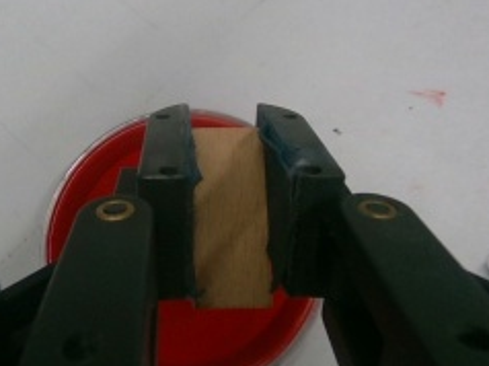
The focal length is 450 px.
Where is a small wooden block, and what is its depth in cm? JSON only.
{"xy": [231, 223], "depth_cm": 9.6}
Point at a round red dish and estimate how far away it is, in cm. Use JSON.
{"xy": [222, 344], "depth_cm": 11.8}
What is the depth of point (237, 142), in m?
0.100
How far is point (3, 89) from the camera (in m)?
0.149
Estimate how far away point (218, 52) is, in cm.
15.3
